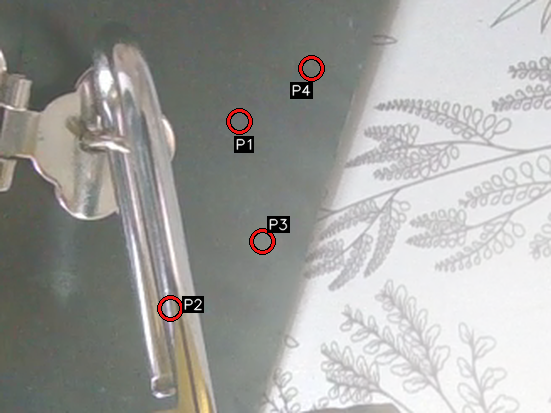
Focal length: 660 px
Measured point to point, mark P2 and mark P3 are 5.6 centimetres apart.
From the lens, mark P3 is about 13.2 centimetres away.
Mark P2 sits 7.7 centimetres from the camera.
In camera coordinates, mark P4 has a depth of 12.1 centimetres.
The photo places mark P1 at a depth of 11.4 centimetres.
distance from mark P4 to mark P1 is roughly 1.8 centimetres
